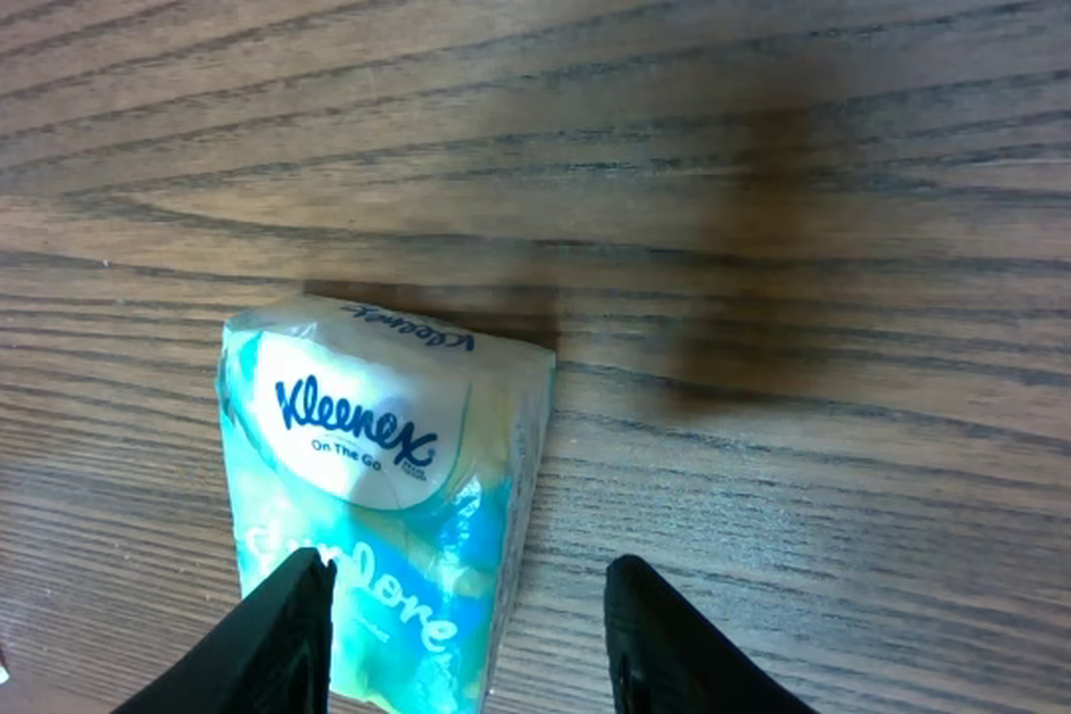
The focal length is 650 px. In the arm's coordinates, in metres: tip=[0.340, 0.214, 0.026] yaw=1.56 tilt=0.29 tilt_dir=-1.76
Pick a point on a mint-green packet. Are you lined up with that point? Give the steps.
Mint-green packet: pixel (383, 405)
Where the gripper would land: (491, 576)
Gap right in the picture ≈ -0.017 m
Gap up in the picture ≈ 0.026 m
Picture right, in the arm's axes = (cos(yaw), sin(yaw)) = (cos(1.56), sin(1.56)) = (0.011, 1.000)
Picture up, in the arm's axes = (-sin(yaw), cos(yaw)) = (-1.000, 0.011)
Move = gap right * picture right + gap up * picture up = -0.017 * (0.011, 1.000) + 0.026 * (-1.000, 0.011) = (-0.026, -0.017) m
Target = tip + move = (0.340, 0.214) + (-0.026, -0.017) = (0.314, 0.197) m
Distance to move = sqrt((-0.026)^2 + (-0.017)^2) = 0.031 m
Lined up (within 0.02 m)? 0.031 >= 0.02, so no
